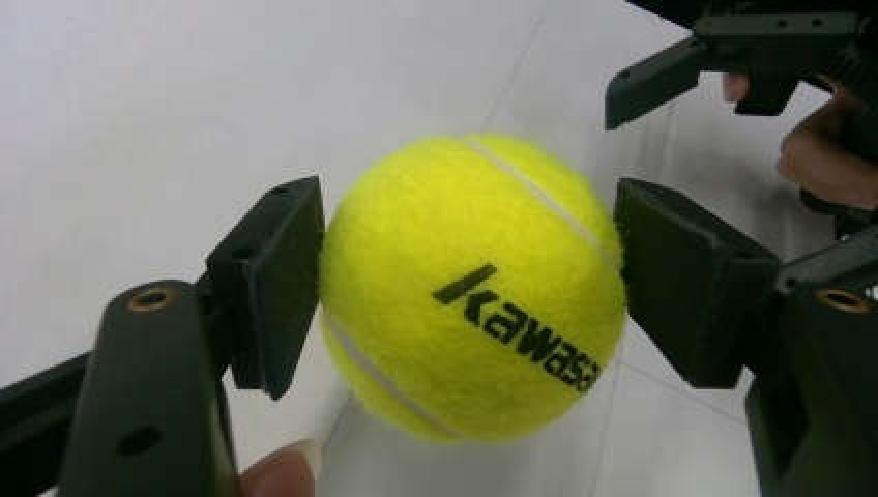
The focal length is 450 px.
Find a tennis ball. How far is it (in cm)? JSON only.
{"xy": [473, 288], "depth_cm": 7.7}
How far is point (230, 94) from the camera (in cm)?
20.0
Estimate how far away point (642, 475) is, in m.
0.17
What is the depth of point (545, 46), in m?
0.27
